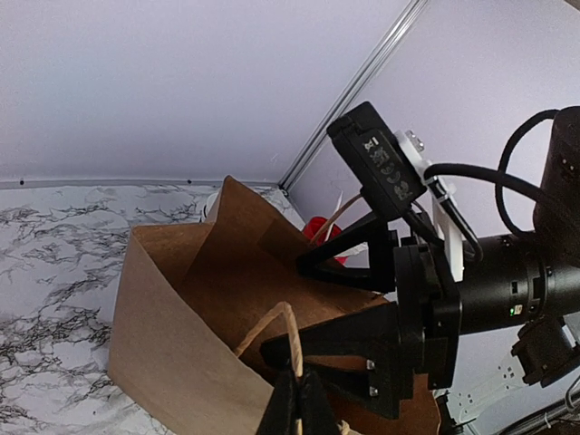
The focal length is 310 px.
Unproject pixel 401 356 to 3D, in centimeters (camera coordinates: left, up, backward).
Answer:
(-4.2, -5.3, -10.9)

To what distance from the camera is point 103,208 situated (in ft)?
1.691

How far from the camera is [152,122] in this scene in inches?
22.00

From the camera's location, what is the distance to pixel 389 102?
0.759m

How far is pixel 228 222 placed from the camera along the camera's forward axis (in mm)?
268

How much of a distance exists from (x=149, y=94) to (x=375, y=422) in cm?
62.0

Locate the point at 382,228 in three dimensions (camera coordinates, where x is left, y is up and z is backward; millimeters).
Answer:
(-61, -4, -208)

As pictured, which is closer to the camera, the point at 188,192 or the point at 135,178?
the point at 135,178

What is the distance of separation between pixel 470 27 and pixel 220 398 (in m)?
0.882

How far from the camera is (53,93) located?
379 millimetres

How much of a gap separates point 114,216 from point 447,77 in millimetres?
819

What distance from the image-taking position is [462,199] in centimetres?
65.2

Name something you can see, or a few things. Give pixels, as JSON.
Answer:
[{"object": "handle", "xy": [294, 338]}]

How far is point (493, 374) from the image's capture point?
358 mm

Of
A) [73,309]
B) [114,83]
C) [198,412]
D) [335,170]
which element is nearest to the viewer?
[198,412]

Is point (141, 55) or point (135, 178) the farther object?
point (135, 178)

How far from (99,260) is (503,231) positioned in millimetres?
816

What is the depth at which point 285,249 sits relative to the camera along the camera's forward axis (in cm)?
27.2
